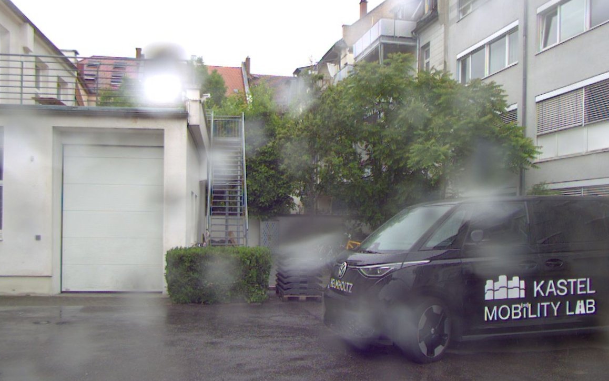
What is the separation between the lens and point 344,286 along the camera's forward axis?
6375mm

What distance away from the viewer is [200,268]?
9597 millimetres

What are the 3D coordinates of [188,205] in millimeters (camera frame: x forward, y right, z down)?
(14387, -3277, 412)

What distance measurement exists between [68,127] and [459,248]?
9.40 metres

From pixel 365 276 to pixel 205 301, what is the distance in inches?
175

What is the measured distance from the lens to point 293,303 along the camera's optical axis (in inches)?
399

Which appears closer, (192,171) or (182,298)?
(182,298)

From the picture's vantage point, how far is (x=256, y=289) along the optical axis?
10.0 meters

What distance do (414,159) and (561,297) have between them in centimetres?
1183

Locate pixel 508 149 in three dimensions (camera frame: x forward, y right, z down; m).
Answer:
(16.59, 6.26, -1.20)

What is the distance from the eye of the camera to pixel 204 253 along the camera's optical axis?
9625 millimetres

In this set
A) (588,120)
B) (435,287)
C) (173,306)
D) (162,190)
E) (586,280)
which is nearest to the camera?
(435,287)

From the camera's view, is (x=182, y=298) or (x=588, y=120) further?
(x=588, y=120)

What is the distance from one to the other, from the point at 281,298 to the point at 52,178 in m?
5.94

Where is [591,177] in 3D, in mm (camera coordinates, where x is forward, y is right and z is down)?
(16706, 8838, -347)

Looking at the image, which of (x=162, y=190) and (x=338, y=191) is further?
(x=338, y=191)

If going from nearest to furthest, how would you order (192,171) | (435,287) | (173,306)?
(435,287) < (173,306) < (192,171)

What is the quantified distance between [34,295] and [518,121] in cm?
1728

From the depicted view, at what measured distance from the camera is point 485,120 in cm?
1864

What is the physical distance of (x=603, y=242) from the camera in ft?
21.9

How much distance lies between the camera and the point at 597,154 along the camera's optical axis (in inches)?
652

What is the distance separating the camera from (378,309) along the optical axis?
585 cm

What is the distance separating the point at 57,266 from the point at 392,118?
11.4 meters
